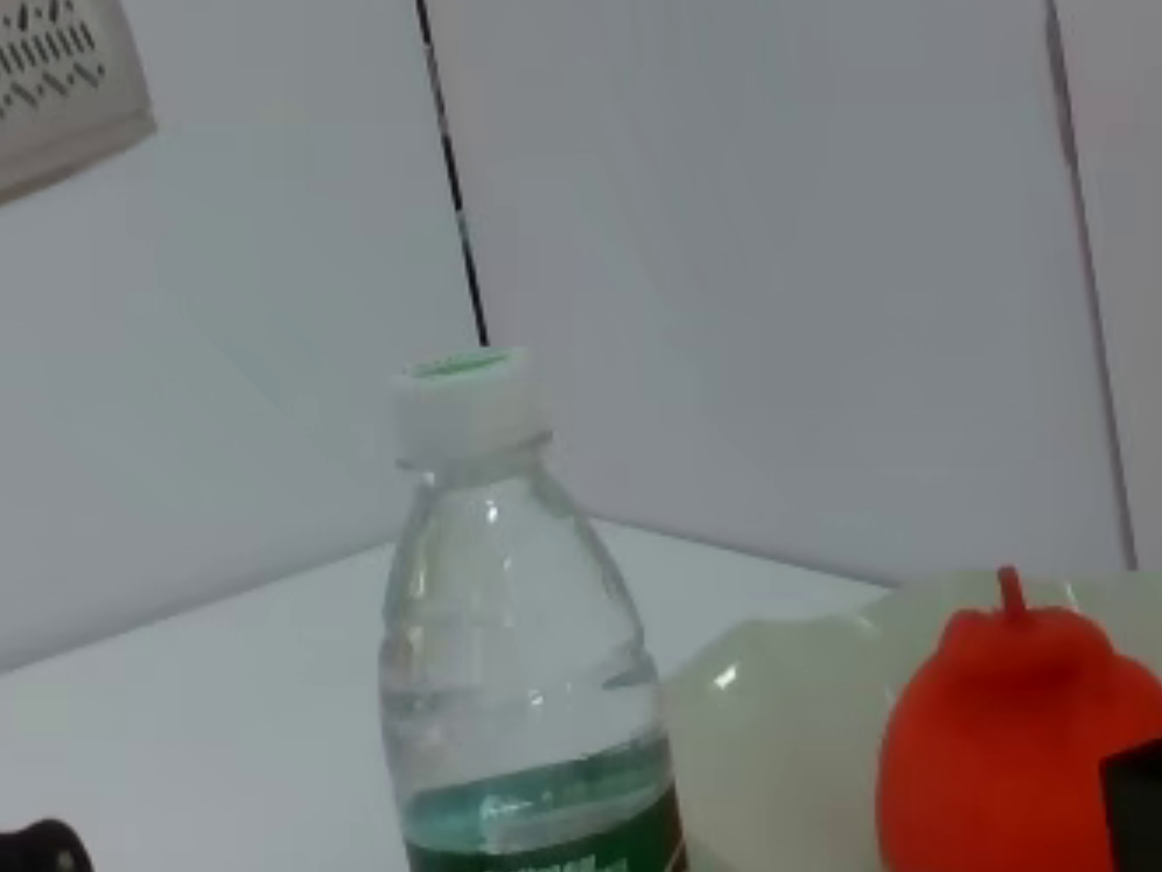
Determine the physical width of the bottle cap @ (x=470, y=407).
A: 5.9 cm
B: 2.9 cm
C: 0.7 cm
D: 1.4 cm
B

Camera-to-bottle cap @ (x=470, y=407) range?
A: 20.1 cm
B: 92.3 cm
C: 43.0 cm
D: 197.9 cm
C

